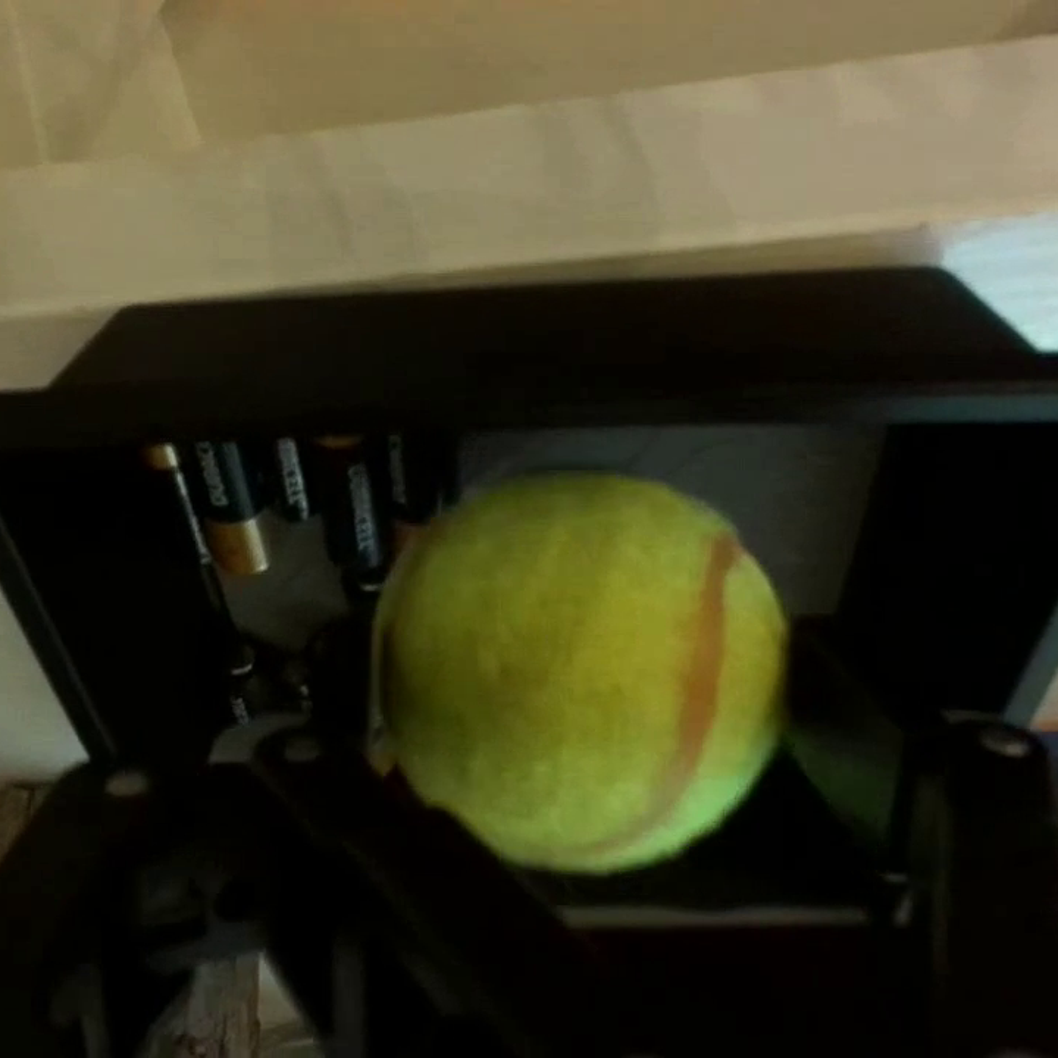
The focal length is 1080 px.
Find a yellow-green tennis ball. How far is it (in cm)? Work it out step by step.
Position in the image: (582, 629)
Endpoints: (375, 661), (780, 684)
Size in the image = sqrt((780 - 375)^2 + (684 - 661)^2) = 406 px
Actual size ≈ 5.9 cm
Distance = focal length * actual size / size in the image = 1080 * 5.9 / 406 = 15.7 cm
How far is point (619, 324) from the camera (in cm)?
16.1
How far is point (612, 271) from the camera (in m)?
0.174
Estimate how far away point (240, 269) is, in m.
0.190
